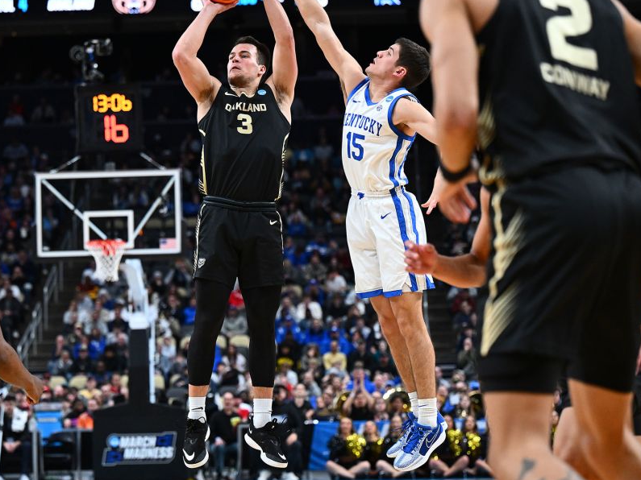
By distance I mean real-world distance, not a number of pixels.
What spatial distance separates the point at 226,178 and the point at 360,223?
3.65ft

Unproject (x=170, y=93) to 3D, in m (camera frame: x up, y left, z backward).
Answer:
(4.76, 4.88, -34.38)

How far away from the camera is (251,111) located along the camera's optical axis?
8.07 metres

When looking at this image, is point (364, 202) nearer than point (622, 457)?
No

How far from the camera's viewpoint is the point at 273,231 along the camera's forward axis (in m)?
8.04

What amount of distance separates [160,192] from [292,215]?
471 inches

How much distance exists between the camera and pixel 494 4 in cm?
357

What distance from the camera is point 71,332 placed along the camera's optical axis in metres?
24.2

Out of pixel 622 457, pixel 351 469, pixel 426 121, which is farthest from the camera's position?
pixel 351 469

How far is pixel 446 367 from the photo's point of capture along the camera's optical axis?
23.2 metres

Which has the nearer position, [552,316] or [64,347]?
[552,316]

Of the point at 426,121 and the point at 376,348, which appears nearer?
the point at 426,121

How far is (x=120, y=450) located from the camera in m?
17.4

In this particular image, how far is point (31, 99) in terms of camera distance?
114ft

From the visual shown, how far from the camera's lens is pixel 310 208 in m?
30.0

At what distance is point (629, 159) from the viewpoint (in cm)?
363

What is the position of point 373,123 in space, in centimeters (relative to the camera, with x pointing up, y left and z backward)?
(89, -40, -807)

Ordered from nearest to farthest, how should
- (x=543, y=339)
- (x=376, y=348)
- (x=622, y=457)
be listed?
(x=543, y=339) → (x=622, y=457) → (x=376, y=348)

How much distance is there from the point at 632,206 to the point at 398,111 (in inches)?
178

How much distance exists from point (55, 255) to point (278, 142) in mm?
9723

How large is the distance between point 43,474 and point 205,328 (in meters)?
12.2

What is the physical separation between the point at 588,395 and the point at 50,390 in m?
18.7

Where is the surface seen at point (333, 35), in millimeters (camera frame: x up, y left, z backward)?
(1565, -99, -8119)
